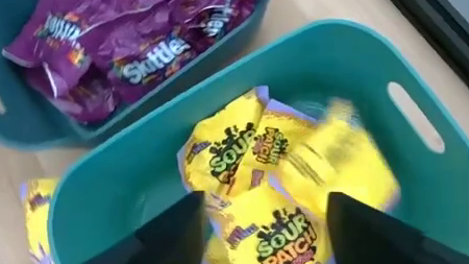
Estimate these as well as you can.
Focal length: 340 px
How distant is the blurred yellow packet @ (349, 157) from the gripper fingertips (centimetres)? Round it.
11
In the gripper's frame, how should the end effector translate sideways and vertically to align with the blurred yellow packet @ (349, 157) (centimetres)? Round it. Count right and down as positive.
[6, 2]
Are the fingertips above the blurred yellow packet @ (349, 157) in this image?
no
